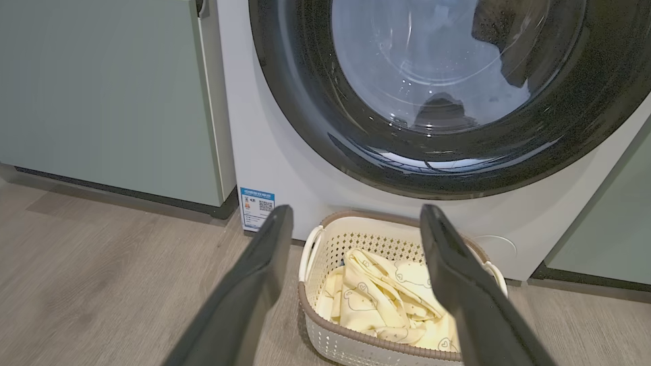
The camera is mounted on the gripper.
I need to know: is the door at column 467, row 58 over 20 cm from the camera? Write 1 for yes and 0 for no.
Answer:
1
Q: distance between the door at column 467, row 58 and the basket at column 365, row 348, in centimeters?
Answer:
roughly 41.7 cm
Depth to pixel column 160, row 298, please. Measure in centimeters.
Answer:
roughly 64.3 cm
Looking at this photo, is pixel column 582, row 126 or the basket at column 365, row 348 farther from where the picture was taken?
Answer:
the basket at column 365, row 348
How far do you reckon pixel column 160, row 298 is from pixel column 143, row 151, in centimeters?
Answer:
roughly 27.4 cm
From this vantage point, how far off is pixel column 648, row 271, in centimeters?
Answer:
roughly 56.9 cm
